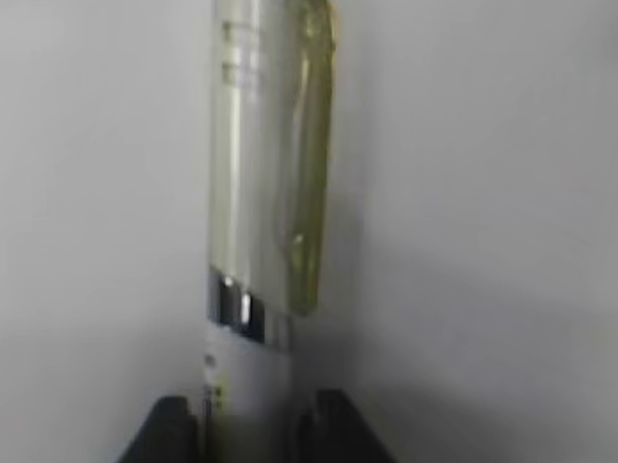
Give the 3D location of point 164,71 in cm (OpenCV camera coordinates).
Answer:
(-2.0, -2.2, 11.7)

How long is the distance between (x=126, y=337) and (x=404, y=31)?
0.057m

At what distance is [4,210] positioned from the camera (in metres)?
0.119

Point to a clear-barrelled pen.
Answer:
(258, 220)

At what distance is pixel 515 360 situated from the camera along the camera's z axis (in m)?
0.122

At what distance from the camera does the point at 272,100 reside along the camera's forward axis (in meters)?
0.108

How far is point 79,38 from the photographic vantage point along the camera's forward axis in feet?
0.383

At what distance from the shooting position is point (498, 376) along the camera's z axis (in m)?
0.122

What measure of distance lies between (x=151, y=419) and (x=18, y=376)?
0.087ft

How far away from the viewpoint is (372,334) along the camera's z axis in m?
0.121

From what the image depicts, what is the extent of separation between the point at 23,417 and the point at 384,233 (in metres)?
0.057

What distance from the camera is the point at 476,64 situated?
0.387ft

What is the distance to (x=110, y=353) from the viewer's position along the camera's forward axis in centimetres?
12.1

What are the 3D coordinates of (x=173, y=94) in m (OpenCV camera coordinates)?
(-0.018, -0.019, 0.118)
